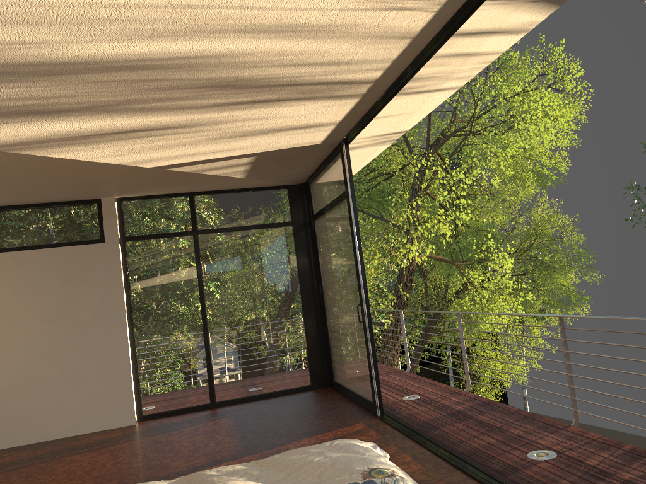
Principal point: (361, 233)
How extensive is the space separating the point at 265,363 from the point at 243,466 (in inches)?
180

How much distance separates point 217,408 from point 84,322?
1.71 metres

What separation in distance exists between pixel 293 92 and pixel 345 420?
9.79 feet

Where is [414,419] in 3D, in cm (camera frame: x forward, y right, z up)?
(463, 44, -154)

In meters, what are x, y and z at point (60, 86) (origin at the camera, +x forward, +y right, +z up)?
(2.41, -1.30, 0.64)

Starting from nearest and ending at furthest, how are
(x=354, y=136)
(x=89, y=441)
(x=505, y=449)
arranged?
(x=505, y=449)
(x=354, y=136)
(x=89, y=441)

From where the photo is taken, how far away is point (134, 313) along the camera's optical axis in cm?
618

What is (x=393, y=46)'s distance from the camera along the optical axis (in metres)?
3.07

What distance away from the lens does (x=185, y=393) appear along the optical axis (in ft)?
20.4

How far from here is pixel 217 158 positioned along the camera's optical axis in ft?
14.6

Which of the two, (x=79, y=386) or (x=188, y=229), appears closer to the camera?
(x=79, y=386)

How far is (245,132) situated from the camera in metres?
3.93

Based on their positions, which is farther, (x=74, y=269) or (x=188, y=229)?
(x=188, y=229)

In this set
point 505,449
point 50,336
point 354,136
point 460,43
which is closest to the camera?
point 460,43

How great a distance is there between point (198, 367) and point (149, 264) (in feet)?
4.22

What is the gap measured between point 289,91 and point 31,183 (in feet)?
8.04

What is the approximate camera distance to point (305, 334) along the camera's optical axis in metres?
6.69

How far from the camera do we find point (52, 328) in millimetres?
5842

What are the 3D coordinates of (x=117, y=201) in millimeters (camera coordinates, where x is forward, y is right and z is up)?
(6267, -2746, 364)

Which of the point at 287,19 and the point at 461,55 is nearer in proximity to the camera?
the point at 287,19

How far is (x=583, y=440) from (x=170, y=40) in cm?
330

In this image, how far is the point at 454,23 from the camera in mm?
2961

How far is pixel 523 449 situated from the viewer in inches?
140
